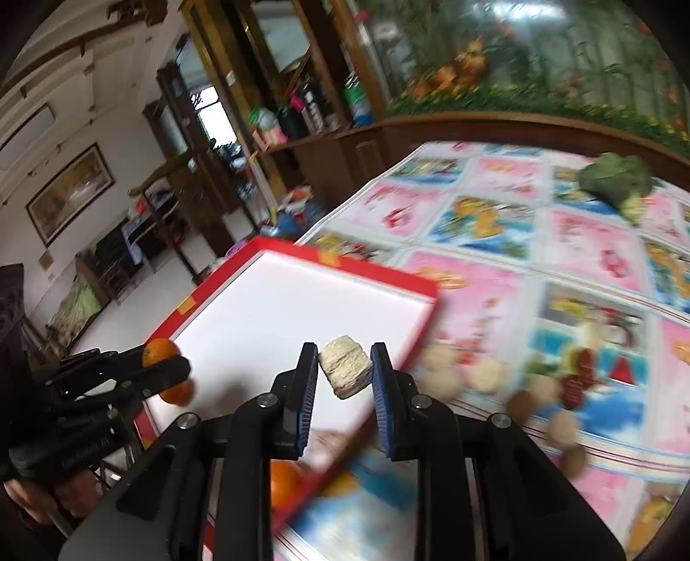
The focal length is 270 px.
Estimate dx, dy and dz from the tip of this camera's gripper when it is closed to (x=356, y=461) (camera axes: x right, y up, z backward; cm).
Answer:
(0.8, -7.9, -1.6)

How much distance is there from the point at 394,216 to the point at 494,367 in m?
0.26

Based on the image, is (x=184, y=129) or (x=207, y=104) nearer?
(x=184, y=129)

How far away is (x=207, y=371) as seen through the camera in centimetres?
23.0

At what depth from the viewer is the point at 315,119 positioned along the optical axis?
1.53 metres

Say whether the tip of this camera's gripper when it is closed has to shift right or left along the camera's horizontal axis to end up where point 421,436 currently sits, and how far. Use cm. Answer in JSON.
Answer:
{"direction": "right", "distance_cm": 2.3}

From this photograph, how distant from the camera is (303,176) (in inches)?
82.46

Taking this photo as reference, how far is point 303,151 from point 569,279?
164.3 centimetres

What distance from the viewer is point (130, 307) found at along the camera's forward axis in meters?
2.49

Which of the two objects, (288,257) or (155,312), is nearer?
(288,257)

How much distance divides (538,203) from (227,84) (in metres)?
2.27

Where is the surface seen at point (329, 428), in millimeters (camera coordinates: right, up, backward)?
(-9, -99, -164)

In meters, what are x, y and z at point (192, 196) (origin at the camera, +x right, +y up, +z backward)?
(-0.640, 0.377, -0.964)

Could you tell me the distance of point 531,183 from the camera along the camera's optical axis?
0.32 m

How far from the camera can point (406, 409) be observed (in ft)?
0.25

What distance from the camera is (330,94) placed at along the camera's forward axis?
4.155ft

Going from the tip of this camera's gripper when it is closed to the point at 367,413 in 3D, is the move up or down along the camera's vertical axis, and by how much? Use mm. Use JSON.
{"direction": "down", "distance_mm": 42}

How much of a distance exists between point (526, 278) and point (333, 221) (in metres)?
0.27

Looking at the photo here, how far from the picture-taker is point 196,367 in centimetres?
23.9

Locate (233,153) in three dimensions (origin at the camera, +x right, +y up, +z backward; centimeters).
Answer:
(-173.6, 209.0, -361.2)

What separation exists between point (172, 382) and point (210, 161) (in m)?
3.77

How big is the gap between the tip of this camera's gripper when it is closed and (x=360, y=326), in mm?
96

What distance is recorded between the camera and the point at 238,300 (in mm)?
302

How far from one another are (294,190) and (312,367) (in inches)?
81.15

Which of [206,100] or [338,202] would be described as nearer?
[338,202]

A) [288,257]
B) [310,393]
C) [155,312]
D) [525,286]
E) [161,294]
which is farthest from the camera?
[161,294]

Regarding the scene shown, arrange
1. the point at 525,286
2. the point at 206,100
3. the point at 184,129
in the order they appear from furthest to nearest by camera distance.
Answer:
the point at 206,100
the point at 184,129
the point at 525,286
